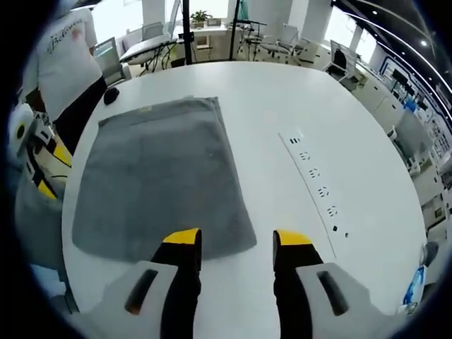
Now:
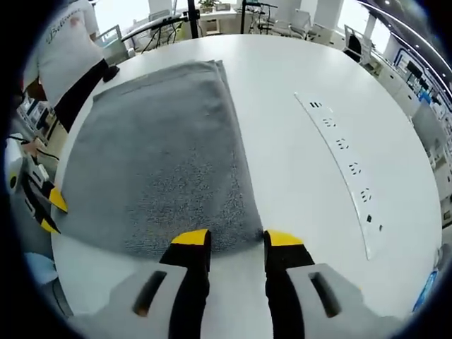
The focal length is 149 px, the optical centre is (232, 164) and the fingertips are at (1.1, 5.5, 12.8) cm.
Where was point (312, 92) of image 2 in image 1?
[294, 125]
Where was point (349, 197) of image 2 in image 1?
[317, 213]
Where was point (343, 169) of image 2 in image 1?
[313, 192]
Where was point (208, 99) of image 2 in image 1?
[208, 139]
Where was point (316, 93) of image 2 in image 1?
[298, 126]
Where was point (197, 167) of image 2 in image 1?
[200, 199]
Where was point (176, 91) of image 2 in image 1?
[180, 129]
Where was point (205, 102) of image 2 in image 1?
[205, 142]
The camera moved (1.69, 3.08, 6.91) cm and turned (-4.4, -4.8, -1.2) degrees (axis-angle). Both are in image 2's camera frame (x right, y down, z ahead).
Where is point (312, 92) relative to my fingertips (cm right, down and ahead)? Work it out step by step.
Same point in image 1: (294, 125)
Lens distortion: too large to triangulate
Depth ≈ 23.1 cm
Right of the camera ≈ 15.3 cm
Down from the camera ≈ -13.9 cm
Offset = (right, down, depth) − fingertips = (15.3, -13.9, 23.1) − (1.1, 5.5, 12.8) = (14.2, -19.4, 10.3) cm
Between the fingers? no
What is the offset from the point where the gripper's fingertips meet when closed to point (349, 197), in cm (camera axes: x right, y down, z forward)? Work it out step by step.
Same point in image 1: (317, 213)
Lens distortion: too large to triangulate
Depth ≈ 13.9 cm
Right of the camera ≈ 14.6 cm
Down from the camera ≈ 4.1 cm
Offset = (right, down, depth) − fingertips = (14.6, 4.1, 13.9) − (1.1, 5.5, 12.8) = (13.5, -1.4, 1.1) cm
Between the fingers? no
